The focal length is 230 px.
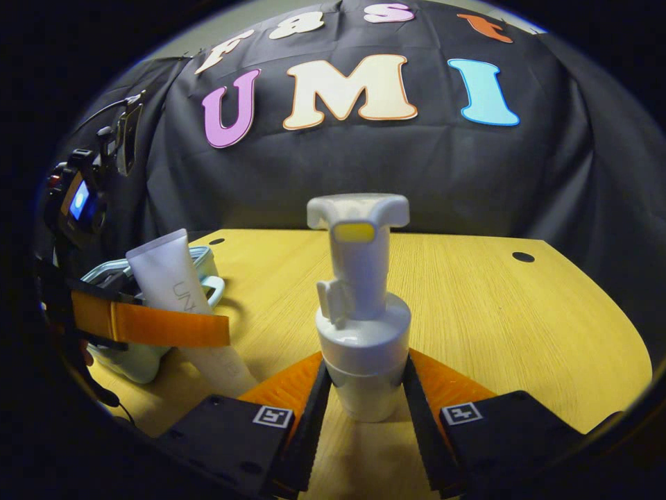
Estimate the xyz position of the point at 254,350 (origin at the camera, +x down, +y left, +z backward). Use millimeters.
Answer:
(137, 103, -241)

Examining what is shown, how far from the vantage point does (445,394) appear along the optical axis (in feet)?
0.236

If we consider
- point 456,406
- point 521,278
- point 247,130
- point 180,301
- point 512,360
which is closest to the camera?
point 456,406

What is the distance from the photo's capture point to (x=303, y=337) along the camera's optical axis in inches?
10.26

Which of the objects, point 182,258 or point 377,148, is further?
point 377,148

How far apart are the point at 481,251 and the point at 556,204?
397 mm

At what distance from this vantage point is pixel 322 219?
86 mm

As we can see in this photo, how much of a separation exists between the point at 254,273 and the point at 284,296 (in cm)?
13.2

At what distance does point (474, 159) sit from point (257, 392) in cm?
67.7

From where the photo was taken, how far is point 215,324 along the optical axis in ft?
0.437

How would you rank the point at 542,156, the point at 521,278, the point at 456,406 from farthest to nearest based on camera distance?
the point at 542,156 > the point at 521,278 > the point at 456,406

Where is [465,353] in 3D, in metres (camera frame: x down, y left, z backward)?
(0.129, -0.140, -0.189)

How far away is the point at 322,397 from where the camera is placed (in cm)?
9.2

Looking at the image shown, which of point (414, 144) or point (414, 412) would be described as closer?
point (414, 412)

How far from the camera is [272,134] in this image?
0.622 meters

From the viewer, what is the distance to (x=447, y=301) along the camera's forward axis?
0.289m

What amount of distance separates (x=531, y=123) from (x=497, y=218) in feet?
1.259

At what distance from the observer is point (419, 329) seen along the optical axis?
24.4cm

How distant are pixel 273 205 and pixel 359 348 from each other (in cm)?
71.9

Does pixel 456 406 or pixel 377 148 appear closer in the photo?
pixel 456 406

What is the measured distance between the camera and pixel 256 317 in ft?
1.004

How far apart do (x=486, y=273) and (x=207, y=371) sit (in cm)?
44.4

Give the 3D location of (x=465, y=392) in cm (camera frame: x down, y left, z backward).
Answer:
(7.5, -5.7, -6.9)
